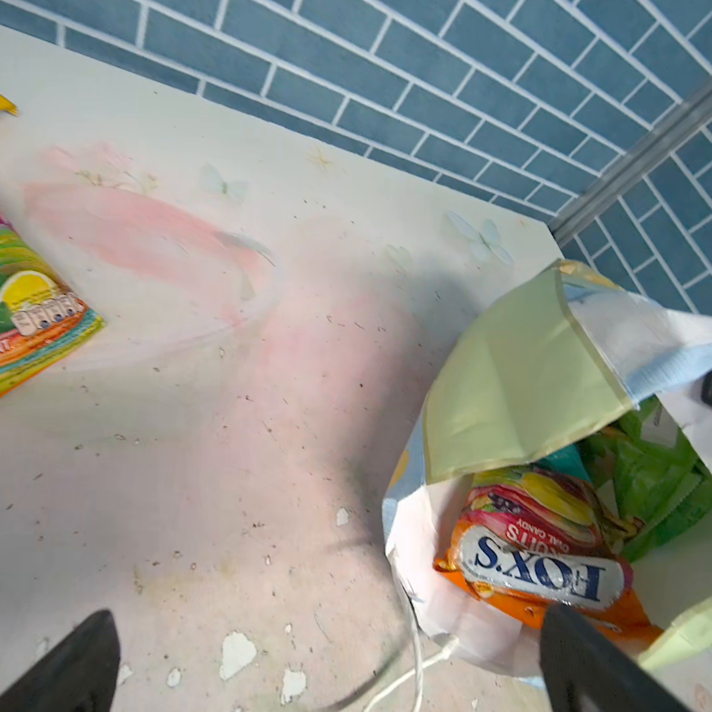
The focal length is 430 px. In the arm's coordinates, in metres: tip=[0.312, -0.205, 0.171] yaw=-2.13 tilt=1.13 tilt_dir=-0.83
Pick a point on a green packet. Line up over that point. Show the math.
Green packet: pixel (656, 476)
Where the gripper would land: (156, 665)
Offset right in the image ≈ 0.299 m
Offset up in the image ≈ 0.105 m
Image right, in the arm's axes = (cos(yaw), sin(yaw)) = (cos(-2.13), sin(-2.13)) = (-0.531, -0.848)
Image up, in the arm's axes = (-sin(yaw), cos(yaw)) = (0.848, -0.531)
Move = offset right · image right + offset up · image up = 0.299 · (-0.531, -0.848) + 0.105 · (0.848, -0.531) = (-0.070, -0.309) m
Goal = tip + move = (0.312, -0.205) + (-0.070, -0.309) = (0.242, -0.514) m
Distance to move = √((-0.070)² + (-0.309)²) = 0.317 m
Lined up before moving (within 0.02 m)? 0.317 ≥ 0.02, so no
